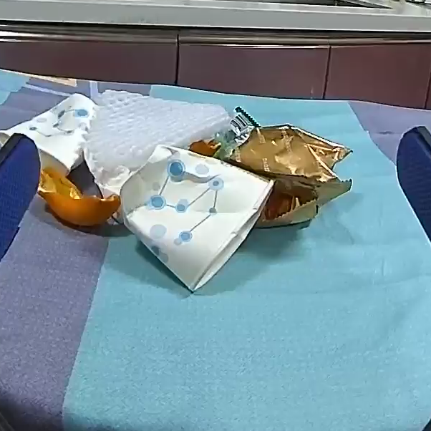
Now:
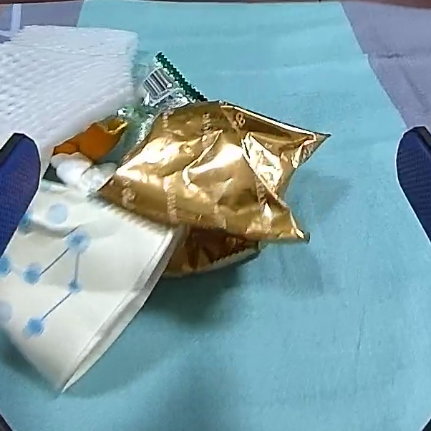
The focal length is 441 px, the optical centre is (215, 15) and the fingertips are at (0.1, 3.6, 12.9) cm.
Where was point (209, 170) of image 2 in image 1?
[288, 154]
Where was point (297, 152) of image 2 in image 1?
[335, 155]
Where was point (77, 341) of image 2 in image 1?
[216, 243]
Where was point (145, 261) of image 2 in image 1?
[257, 196]
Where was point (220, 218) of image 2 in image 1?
[296, 177]
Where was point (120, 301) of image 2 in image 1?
[243, 219]
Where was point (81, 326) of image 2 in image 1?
[220, 233]
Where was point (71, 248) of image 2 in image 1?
[211, 189]
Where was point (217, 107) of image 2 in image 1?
[289, 126]
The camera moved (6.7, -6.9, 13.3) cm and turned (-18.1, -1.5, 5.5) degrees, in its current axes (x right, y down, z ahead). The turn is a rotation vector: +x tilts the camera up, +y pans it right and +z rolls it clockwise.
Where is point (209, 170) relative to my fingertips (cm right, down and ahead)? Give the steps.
Match in image 1: (288, 154)
Lens distortion: small
Corrected for the turn = (288, 154) rotated by (18.1, 1.5, -5.5) degrees = (302, 3)
Parallax in y = 3 - 170 = -167 px
Pixels from centre = 3 - 15 = -12 px
Depth = (focal length * move down - pixels from centre * move ahead) / parallax = (441 * (-6.9) - (-12) * 13.3) / (-167) = (-3042.9 - (-159.6)) / (-167) = -2883.3 / (-167) = 17.3 cm
Right of the camera: about -0.3 cm
Down from the camera: about 6.3 cm
Offset = (right, down, depth) - fingertips = (-0.3, 6.3, 17.3) - (0.1, 3.6, 12.9) = (-0.4, 2.7, 4.4) cm
If I closed now, would that point be between the fingertips? no
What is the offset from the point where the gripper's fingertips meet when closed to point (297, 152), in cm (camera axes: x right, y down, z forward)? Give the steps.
Match in image 1: (335, 155)
Lens distortion: large, but it mostly cancels out here
Corrected for the turn = (335, 155) rotated by (18.1, 1.5, -5.5) degrees = (348, 0)
Parallax in y = 0 - 152 = -152 px
Pixels from centre = 0 - 15 = -15 px
Depth = (focal length * move down - pixels from centre * move ahead) / parallax = (441 * (-6.9) - (-15) * 13.3) / (-152) = (-3042.9 - (-199.5)) / (-152) = -2843.4 / (-152) = 18.7 cm
Right of the camera: about 3.6 cm
Down from the camera: about 6.1 cm
Offset = (right, down, depth) - fingertips = (3.6, 6.1, 18.7) - (0.1, 3.6, 12.9) = (3.5, 2.5, 5.8) cm
If I closed now, would that point be between the fingertips? no
